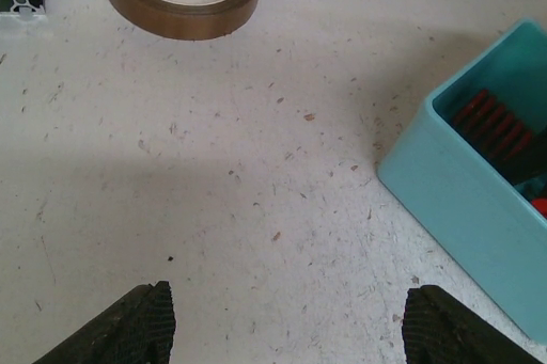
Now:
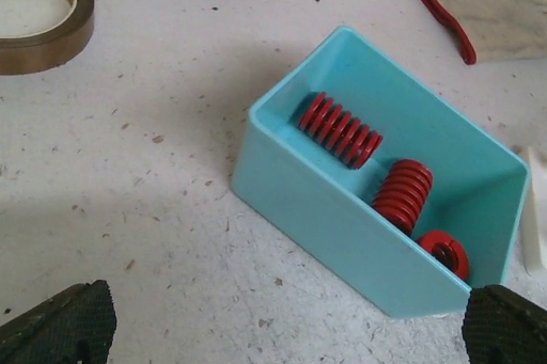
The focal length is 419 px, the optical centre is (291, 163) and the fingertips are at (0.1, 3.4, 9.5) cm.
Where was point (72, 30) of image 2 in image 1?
[241, 2]
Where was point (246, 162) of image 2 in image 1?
[402, 152]
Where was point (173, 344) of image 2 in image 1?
[310, 320]
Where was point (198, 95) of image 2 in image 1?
[350, 77]
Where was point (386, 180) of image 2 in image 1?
out of view
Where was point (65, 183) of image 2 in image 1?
[224, 148]
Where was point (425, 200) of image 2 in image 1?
out of view
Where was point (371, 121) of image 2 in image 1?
[536, 126]
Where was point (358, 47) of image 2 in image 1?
[538, 44]
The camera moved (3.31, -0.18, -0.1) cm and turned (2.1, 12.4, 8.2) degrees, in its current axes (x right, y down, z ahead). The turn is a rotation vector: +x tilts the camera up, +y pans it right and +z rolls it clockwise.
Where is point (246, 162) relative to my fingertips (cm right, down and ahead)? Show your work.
In image 1: (402, 152)
Lens distortion: small
Without the rotation = (402, 152) rotated by (-2.1, -12.4, -8.2) degrees = (308, 159)
Disparity in x = 308 - 246 = 62 px
Pixels from centre = 308 - 291 = 17 px
Depth = (focal length · move right - pixels from centre · move ahead) / disparity = (419 · 3.31 - 17 · (-0.1)) / 62 = (1386.89 - (-1.7)) / 62 = 1388.59 / 62 = 22.4 cm
Right of the camera = (x - centre x) · depth / focal length = (246 - 291) · 22.4 / 419 = -2.4 cm
Down from the camera = (y - centre y) · depth / focal length = (162 - 163) · 22.4 / 419 = -0.1 cm
Offset = (right, down, depth) - fingertips = (-2.4, -0.1, 22.4) - (0.1, 3.4, 9.5) = (-2.5, -3.5, 12.9) cm
Would the fingertips close on that exact spot? no
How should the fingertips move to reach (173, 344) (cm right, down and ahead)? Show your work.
In image 1: (310, 320)
Lens distortion: small
Without the rotation = (310, 320) rotated by (-2.1, -12.4, -8.2) degrees = (243, 341)
Disparity in x = 243 - 173 = 70 px
Pixels from centre = 243 - 291 = -48 px
Depth = (focal length · move right - pixels from centre · move ahead) / disparity = (419 · 3.31 - (-48) · (-0.1)) / 70 = (1386.89 - 4.8) / 70 = 1382.09 / 70 = 19.7 cm
Right of the camera = (x - centre x) · depth / focal length = (173 - 291) · 19.7 / 419 = -5.5 cm
Down from the camera = (y - centre y) · depth / focal length = (344 - 163) · 19.7 / 419 = 8.5 cm
Offset = (right, down, depth) - fingertips = (-5.5, 8.5, 19.7) - (0.1, 3.4, 9.5) = (-5.6, 5.1, 10.2) cm
Would the fingertips close on that exact spot? no
